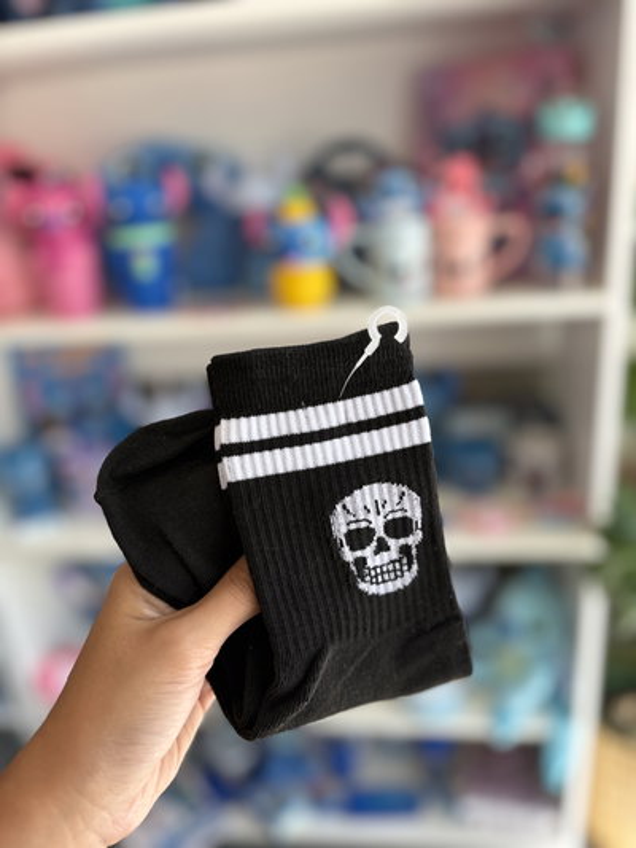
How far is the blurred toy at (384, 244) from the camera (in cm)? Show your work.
Endpoints: (391, 166), (391, 304)
Physical size ≈ 18.3 cm
Size in pixels = 304 − 166 = 138 px
Focal length ≈ 640 px
Depth = focal length × physical size / size in pixels = 640 × 18.3 / 138 = 84.9 cm
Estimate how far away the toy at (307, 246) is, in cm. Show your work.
Endpoints: (302, 185), (301, 308)
Physical size ≈ 16.6 cm
Size in pixels = √((302 − 301)² + (308 − 185)²) = 123 px
Depth = focal length × physical size / size in pixels = 640 × 16.6 / 123 = 86.4 cm
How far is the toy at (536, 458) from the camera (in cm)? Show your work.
Endpoints: (536, 419), (536, 496)
Physical size ≈ 12.2 cm
Size in pixels = 496 − 419 = 77 px
Depth = focal length × physical size / size in pixels = 640 × 12.2 / 77 = 101.4 cm
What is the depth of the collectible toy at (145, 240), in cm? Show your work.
Endpoints: (140, 170), (140, 309)
Physical size ≈ 19.8 cm
Size in pixels = 309 − 170 = 139 px
Depth = focal length × physical size / size in pixels = 640 × 19.8 / 139 = 91.2 cm
